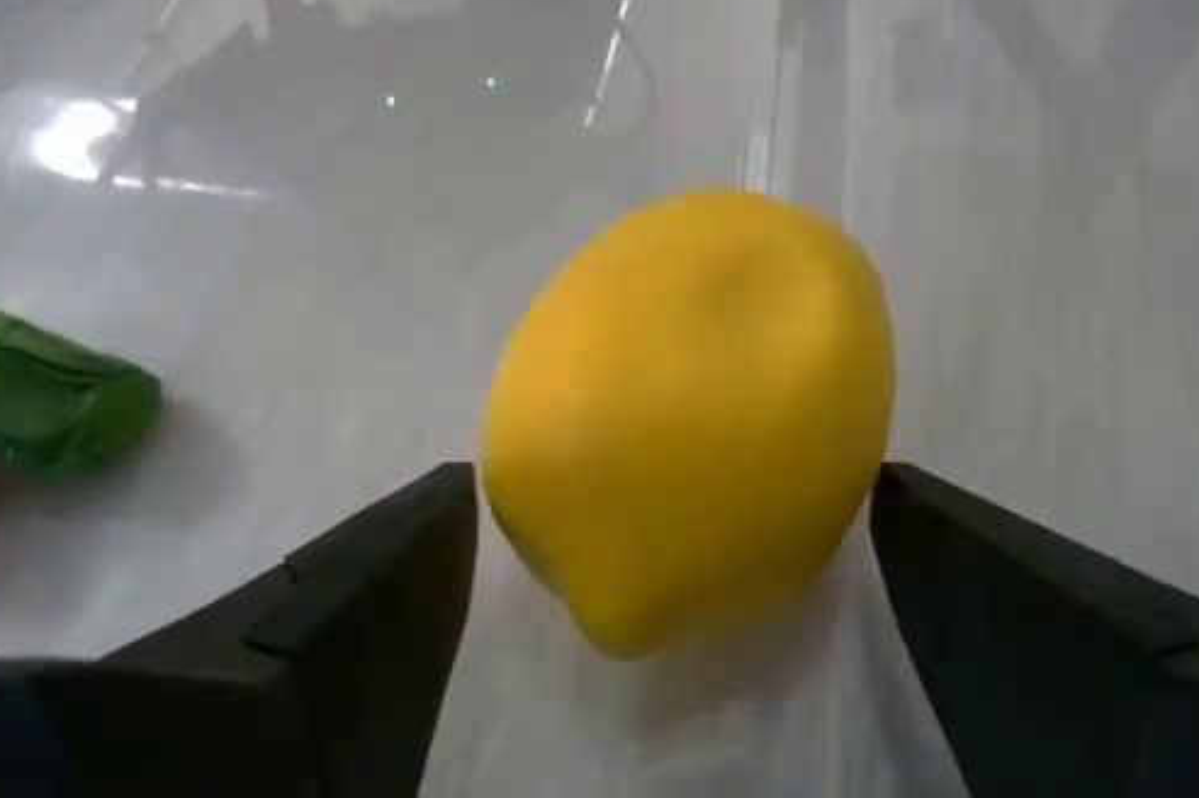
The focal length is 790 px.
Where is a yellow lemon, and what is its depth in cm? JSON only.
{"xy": [691, 395], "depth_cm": 8.7}
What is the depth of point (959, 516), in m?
0.086
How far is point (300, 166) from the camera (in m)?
0.182
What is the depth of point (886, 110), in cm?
17.6
